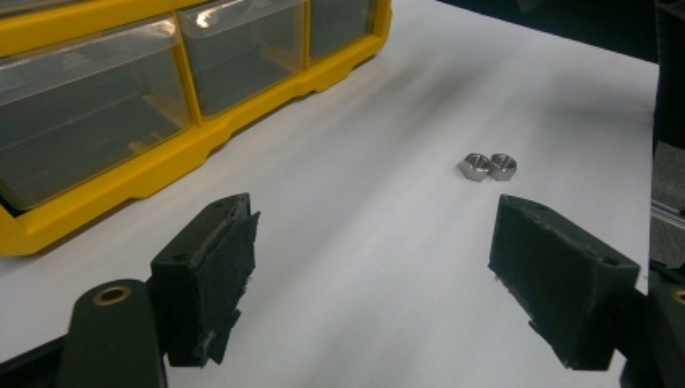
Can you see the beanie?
No
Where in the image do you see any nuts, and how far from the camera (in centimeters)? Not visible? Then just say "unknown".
x=485, y=164, 28.6 cm
